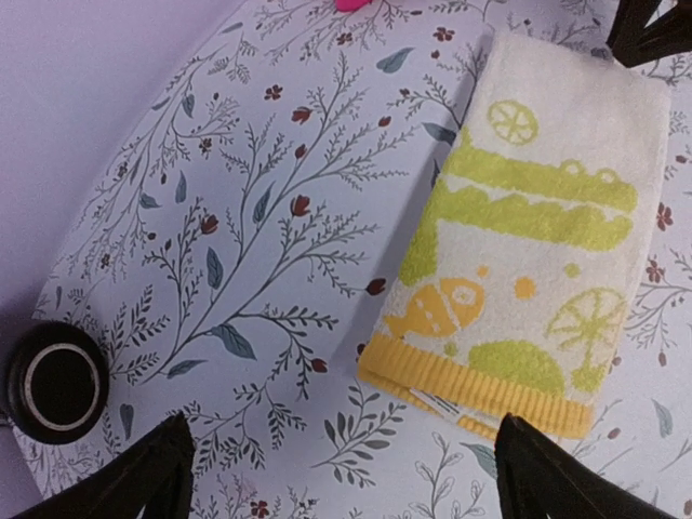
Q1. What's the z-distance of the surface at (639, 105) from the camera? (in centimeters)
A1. 16.9 cm

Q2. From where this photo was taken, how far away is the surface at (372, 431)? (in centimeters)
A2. 18.9 cm

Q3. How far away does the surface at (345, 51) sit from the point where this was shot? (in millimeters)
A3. 263 mm

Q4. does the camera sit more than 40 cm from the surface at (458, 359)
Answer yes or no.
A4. no

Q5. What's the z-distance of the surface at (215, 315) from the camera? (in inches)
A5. 9.4 in

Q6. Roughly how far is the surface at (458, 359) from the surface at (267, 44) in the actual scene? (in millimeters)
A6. 300 mm

